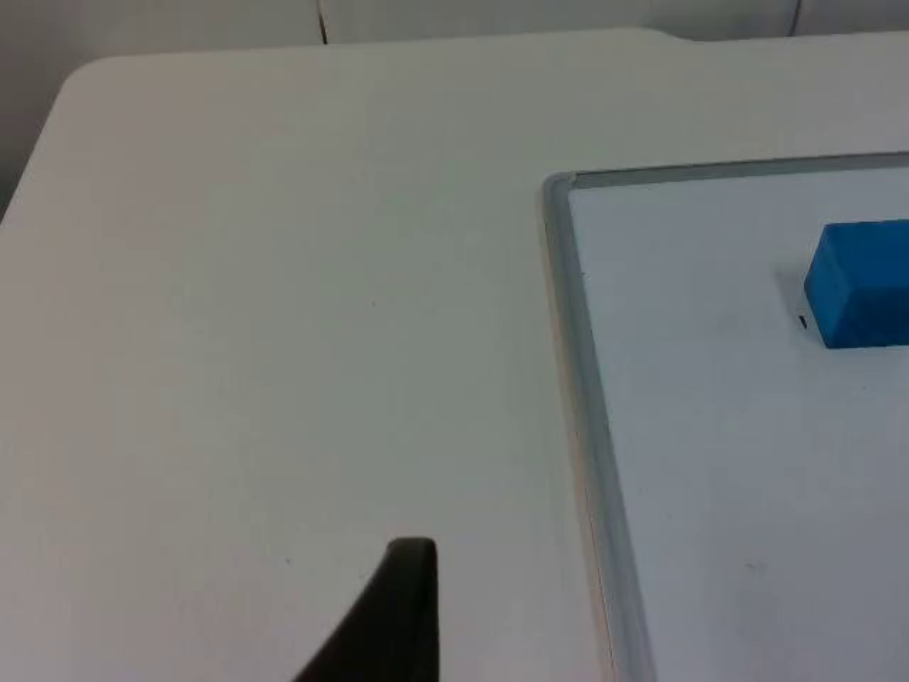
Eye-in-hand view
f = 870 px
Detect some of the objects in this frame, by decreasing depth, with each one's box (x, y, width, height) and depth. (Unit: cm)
blue block: [805, 220, 104, 128]; 45.5 cm
whiteboard with gray frame: [544, 155, 365, 527]; 44.3 cm

